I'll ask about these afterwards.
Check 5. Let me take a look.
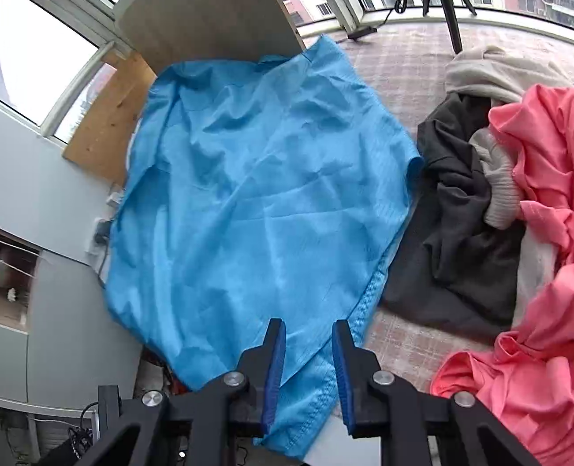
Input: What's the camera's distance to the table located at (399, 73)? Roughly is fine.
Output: 36cm
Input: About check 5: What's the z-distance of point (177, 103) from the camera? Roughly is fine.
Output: 55cm
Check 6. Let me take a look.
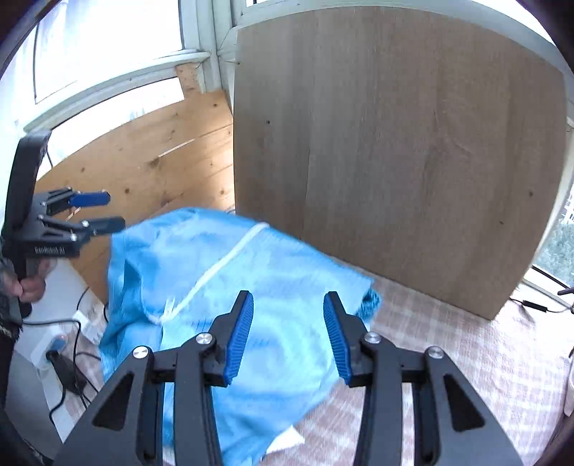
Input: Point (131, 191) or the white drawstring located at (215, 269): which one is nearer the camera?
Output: the white drawstring located at (215, 269)
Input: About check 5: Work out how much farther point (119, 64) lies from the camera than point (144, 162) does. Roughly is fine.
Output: 14cm
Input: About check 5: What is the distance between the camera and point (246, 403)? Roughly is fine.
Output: 7cm
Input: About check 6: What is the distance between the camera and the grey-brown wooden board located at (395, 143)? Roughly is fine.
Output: 24cm
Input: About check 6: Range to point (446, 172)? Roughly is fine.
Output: 21cm
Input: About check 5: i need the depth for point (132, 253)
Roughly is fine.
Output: 51cm
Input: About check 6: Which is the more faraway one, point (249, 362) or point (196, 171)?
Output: point (196, 171)
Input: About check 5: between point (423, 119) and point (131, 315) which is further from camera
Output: point (131, 315)
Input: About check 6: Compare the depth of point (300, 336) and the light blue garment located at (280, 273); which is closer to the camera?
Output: point (300, 336)
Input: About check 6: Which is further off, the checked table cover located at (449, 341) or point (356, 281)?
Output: the checked table cover located at (449, 341)
